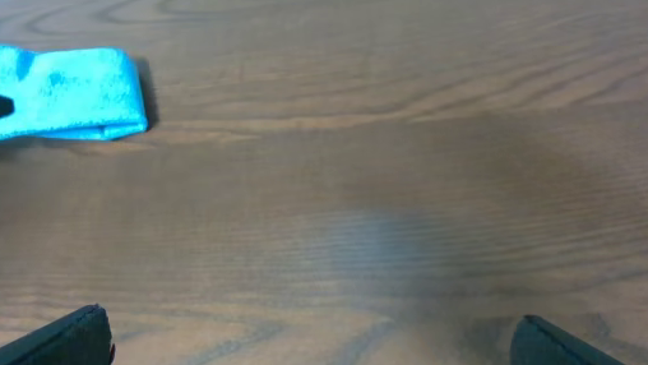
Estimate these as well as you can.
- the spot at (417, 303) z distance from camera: 29 cm.
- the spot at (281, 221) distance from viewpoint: 34 cm.
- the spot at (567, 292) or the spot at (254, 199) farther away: The spot at (254, 199).
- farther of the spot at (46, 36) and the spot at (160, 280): The spot at (46, 36).
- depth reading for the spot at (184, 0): 54 cm.
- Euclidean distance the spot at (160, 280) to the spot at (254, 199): 10 cm.
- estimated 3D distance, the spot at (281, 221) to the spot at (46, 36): 45 cm.
